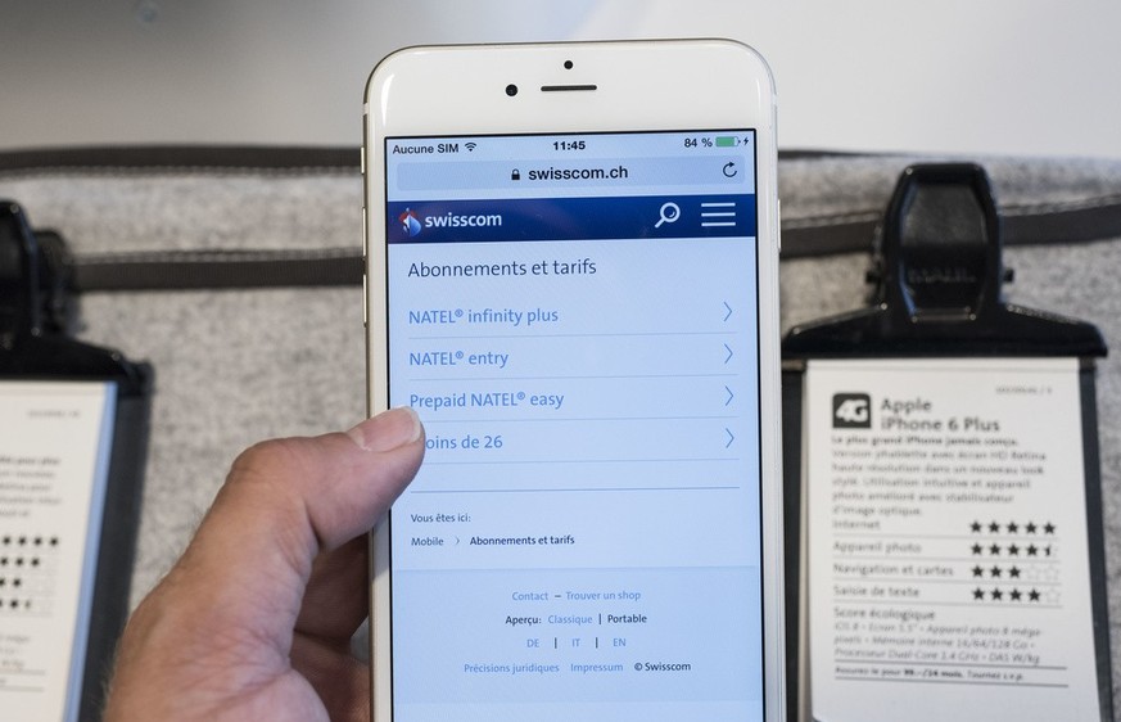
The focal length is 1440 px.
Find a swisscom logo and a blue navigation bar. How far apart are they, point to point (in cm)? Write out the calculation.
Swisscom logo: pixel (446, 221), depth ~ 27.9 cm
Blue navigation bar: pixel (573, 217), depth ~ 27.8 cm
Difference in the image plane ~ 2.5 cm
Depth difference = 27.9 - 27.8 = 0.1 cm
Total distance = sqrt(difference in the image plane**2 + depth difference**2) = sqrt(2.5**2 + 0.1**2) = 2.5 cm
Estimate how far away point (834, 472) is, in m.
0.302
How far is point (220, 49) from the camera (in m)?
0.356
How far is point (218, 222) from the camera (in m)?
0.332
